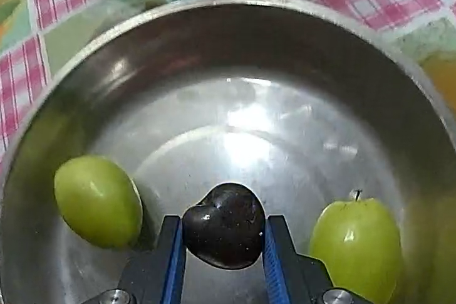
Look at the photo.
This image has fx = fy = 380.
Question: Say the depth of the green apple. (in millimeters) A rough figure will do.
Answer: about 129 millimeters

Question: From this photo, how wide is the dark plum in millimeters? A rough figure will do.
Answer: about 26 millimeters

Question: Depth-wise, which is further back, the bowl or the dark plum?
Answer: the bowl

